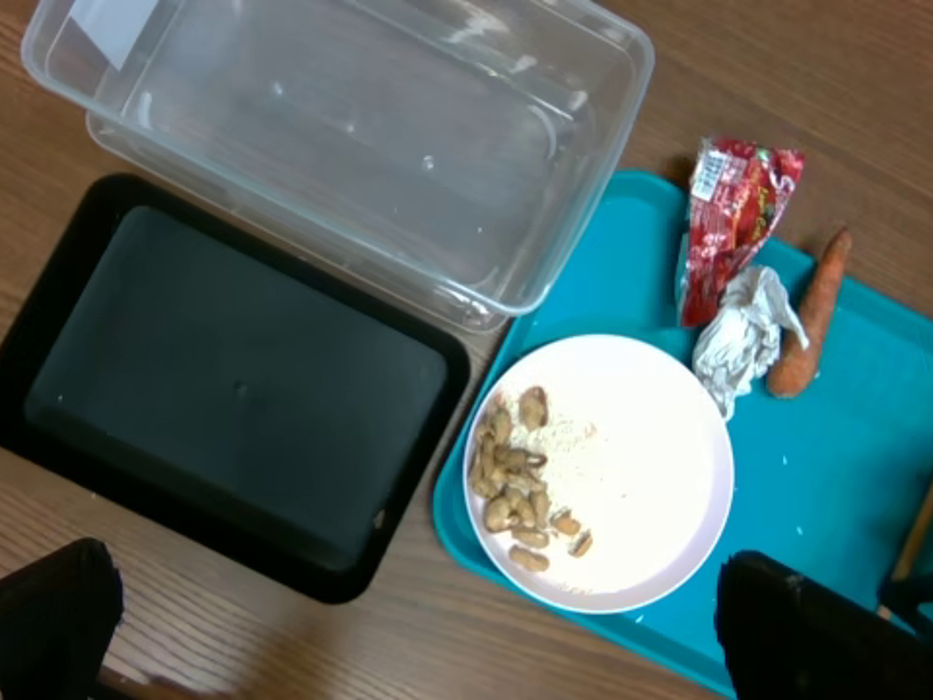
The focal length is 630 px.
the black tray @ 208,380 width, estimated (millimeters):
198
the teal tray @ 838,448 z distance from camera (millimeters):
459
the black tray @ 208,380 depth (millimeters):
428
range the black tray @ 208,380 to the teal tray @ 838,448 (millimeters):
454
true length of the black tray @ 208,380 (millimeters):
282
the red snack wrapper z distance from camera (millimeters):
424
